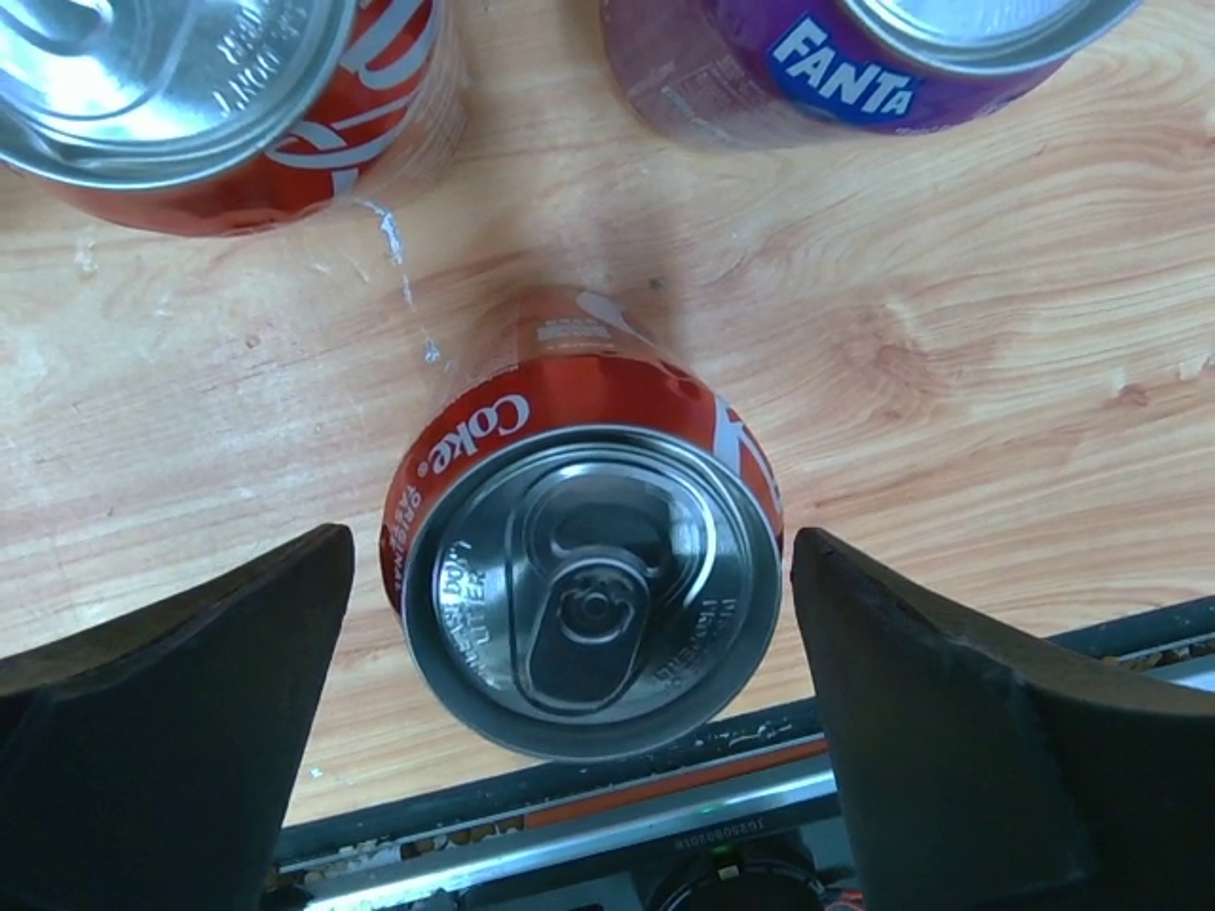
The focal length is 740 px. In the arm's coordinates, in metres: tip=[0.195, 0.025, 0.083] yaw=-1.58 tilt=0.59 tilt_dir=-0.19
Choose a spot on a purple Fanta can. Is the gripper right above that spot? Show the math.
Purple Fanta can: at (893, 48)
Spot straight below the gripper: (570, 547)
Offset right in the image: about 0.038 m
Offset up in the image: about 0.083 m
Image right, in the arm's axes = (cos(yaw), sin(yaw)) = (cos(-1.58), sin(-1.58)) = (-0.009, -1.000)
Image up, in the arm's axes = (-sin(yaw), cos(yaw)) = (1.000, -0.009)
Move = offset right * image right + offset up * image up = 0.038 * (-0.009, -1.000) + 0.083 * (1.000, -0.009) = (0.083, -0.039) m
Goal = tip + move = (0.195, 0.025) + (0.083, -0.039) = (0.278, -0.014) m
Length of the move = sqrt(0.083^2 + (-0.039)^2) = 0.092 m
Lined up (within 0.02 m)? 0.092 >= 0.02, so no
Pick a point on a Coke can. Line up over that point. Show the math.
Coke can: at (591, 589)
Spot straight below the gripper: (570, 547)
Offset right in the image: about 0.000 m
Offset up in the image: about 0.013 m (as if seen from straight overhead; perspective puts the point's pixel below the landing spot)
Image right, in the arm's axes = (cos(yaw), sin(yaw)) = (cos(-1.58), sin(-1.58)) = (-0.009, -1.000)
Image up, in the arm's axes = (-sin(yaw), cos(yaw)) = (1.000, -0.009)
Move = offset right * image right + offset up * image up = 0.000 * (-0.009, -1.000) + 0.013 * (1.000, -0.009) = (0.013, 0.000) m
Goal = tip + move = (0.195, 0.025) + (0.013, 0.000) = (0.208, 0.025) m
Length of the move = sqrt(0.013^2 + 0.000^2) = 0.013 m
Lined up before moving (within 0.02 m)? 0.013 < 0.02, so yes
